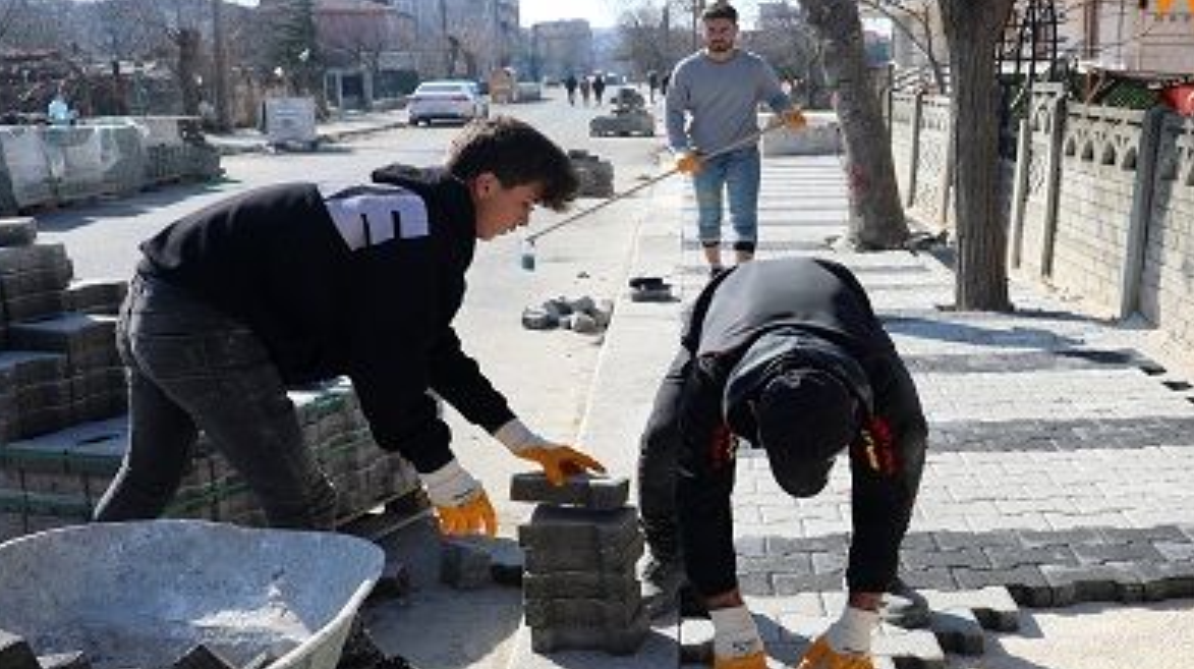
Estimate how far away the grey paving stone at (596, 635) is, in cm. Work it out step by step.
Edges: (530, 643), (649, 635)
Real size ≈ 34.9 cm
Size in pixels = √((649 - 530)² + (643 - 635)²) = 119 px
Focal length ≈ 1350 px
Distance from the camera = focal length · real size / size in pixels = 1350 · 34.9 / 119 = 395.9 cm
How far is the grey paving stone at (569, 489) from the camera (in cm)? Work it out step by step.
Edges: (509, 487), (630, 494)
Real size ≈ 34.8 cm
Size in pixels = √((630 - 509)² + (494 - 487)²) = 121 px
Distance from the camera = focal length · real size / size in pixels = 1350 · 34.8 / 121 = 388.3 cm
